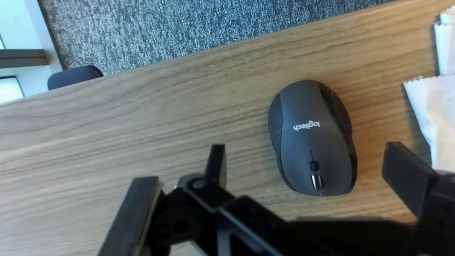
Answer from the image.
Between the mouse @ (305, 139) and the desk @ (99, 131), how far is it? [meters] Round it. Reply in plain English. My estimate is 0.21 m.
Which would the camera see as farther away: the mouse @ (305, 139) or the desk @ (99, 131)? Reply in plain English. It would be the desk.
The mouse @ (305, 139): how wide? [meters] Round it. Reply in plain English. I'd put it at 0.06 m.
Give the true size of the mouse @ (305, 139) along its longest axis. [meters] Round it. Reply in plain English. Approximately 0.10 m.
